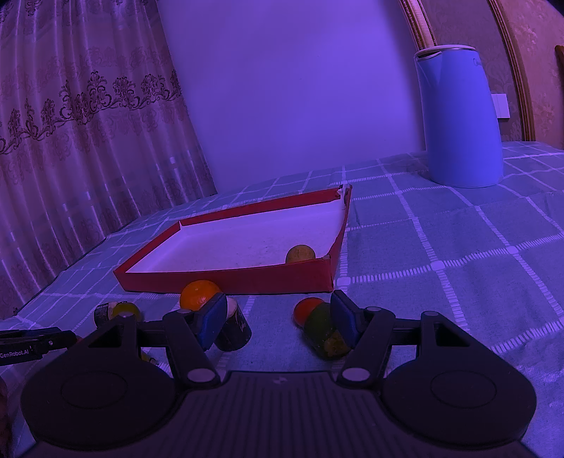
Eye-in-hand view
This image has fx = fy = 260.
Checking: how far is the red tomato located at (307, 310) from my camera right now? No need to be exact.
19 cm
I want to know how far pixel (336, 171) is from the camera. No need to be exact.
61 cm
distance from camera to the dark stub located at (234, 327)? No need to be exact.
19 cm
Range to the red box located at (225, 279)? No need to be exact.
25 cm
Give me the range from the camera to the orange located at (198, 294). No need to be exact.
23 cm
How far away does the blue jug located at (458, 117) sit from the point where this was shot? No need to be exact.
30 cm
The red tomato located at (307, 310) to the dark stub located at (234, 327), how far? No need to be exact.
6 cm
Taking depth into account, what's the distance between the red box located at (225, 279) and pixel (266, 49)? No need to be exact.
114 cm
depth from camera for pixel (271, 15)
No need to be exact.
88 cm
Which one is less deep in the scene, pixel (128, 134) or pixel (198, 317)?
pixel (198, 317)
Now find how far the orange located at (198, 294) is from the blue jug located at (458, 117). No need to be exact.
42 cm
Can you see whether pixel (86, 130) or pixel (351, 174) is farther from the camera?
pixel (86, 130)
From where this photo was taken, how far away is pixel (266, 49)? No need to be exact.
98 cm
